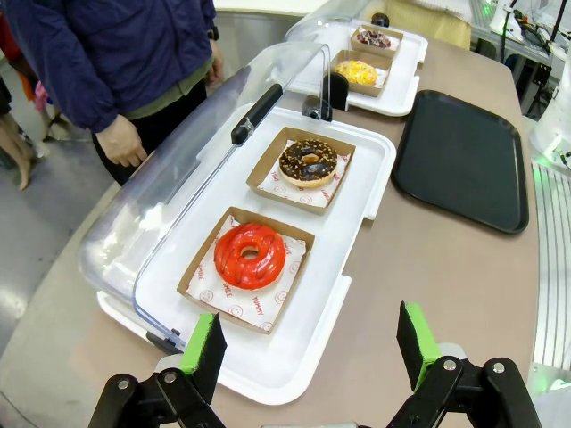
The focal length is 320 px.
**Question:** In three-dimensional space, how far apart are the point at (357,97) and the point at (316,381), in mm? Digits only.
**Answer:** 549

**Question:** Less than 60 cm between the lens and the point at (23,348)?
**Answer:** No.

